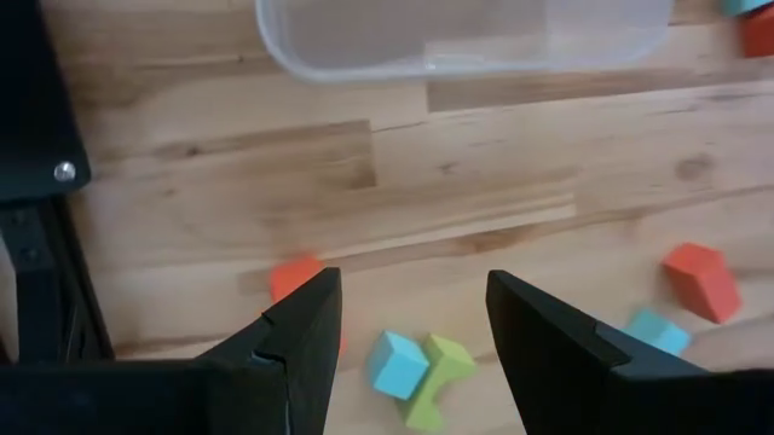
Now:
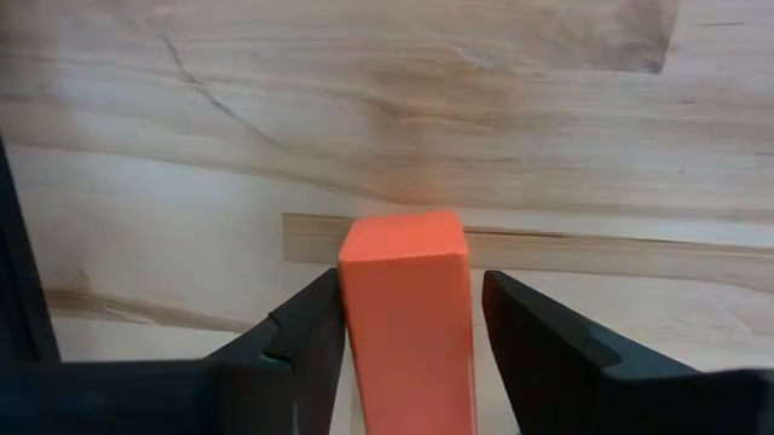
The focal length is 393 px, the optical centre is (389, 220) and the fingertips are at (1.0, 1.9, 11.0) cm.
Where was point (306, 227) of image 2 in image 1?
[248, 277]
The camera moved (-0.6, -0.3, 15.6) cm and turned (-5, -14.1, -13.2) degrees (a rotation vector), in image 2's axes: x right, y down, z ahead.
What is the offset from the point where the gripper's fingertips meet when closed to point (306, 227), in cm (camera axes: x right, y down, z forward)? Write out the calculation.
Same point in image 1: (248, 277)
Lens distortion: small
With the camera's turn undone = (248, 277) rotated by (5, 14.1, 13.2) degrees = (345, 219)
Disparity in x = 345 - 306 = 39 px
Pixels from centre = 345 - 389 = -44 px
Depth = (focal length * move right - pixels from centre * move ahead) / disparity = (393 * (-0.6) - (-44) * 15.6) / 39 = (-235.8 - (-686.4)) / 39 = 450.6 / 39 = 11.6 cm
Right of the camera = (x - centre x) * depth / focal length = (306 - 389) * 11.6 / 393 = -2.4 cm
Down from the camera = (y - centre y) * depth / focal length = (227 - 220) * 11.6 / 393 = 0.2 cm
Offset = (right, down, depth) - fingertips = (-2.4, 0.2, 11.6) - (1.0, 1.9, 11.0) = (-3.4, -1.7, 0.6) cm
Between the fingers? maybe
